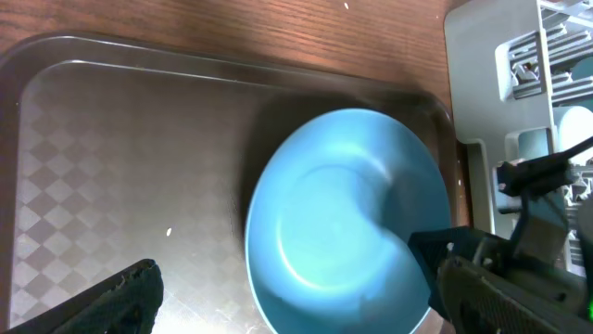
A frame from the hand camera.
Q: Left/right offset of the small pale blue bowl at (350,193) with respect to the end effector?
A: right by 5cm
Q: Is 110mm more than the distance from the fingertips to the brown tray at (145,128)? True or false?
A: false
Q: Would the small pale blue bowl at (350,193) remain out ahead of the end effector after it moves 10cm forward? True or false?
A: true
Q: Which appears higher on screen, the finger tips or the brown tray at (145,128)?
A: the brown tray at (145,128)
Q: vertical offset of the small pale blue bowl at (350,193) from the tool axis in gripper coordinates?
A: down by 8cm
